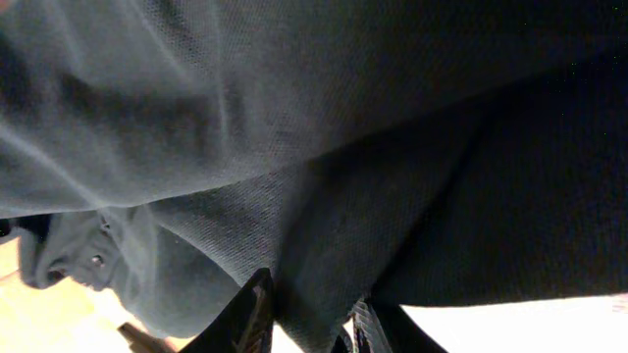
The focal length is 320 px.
Q1. Robot, how far are your fingertips from the black cloth at 315,136, in meters? Answer in a sentence.
A1. The black cloth at 315,136 is 0.05 m away.

